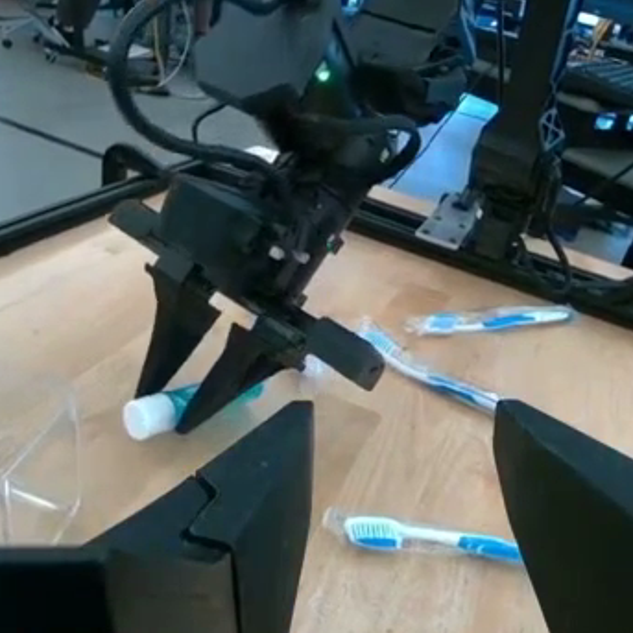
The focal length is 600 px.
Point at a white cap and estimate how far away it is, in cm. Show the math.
Pixel: (150, 412)
Endpoints: (124, 424), (173, 409)
Size in pixels = sqrt((173 - 124)^2 + (424 - 409)^2) = 51 px
Real size: about 2.8 cm
Depth = focal length * real size / size in pixels = 600 * 2.8 / 51 = 32.9 cm
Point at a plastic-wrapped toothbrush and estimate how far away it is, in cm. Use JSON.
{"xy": [458, 390], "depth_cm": 45.4}
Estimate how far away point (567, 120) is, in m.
1.044
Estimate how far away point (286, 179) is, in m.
0.317
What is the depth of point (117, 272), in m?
0.512
